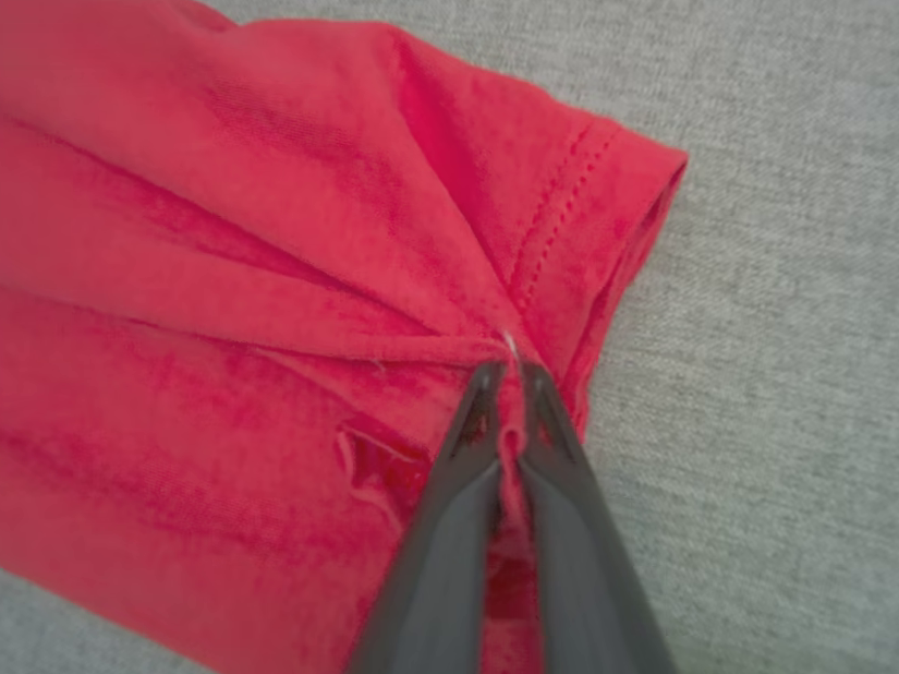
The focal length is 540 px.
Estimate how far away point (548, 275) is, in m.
0.098
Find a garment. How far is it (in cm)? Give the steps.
Position in the image: (183, 233)
Edge pixels: (27, 577), (264, 21)
Apparent span = sqrt((264 - 27)^2 + (577 - 21)^2) = 604 px
True span ≈ 13.5 cm
Distance = focal length * true span / apparent span = 540 * 13.5 / 604 = 12.1 cm
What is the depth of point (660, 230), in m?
0.108
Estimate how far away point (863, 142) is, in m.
0.105
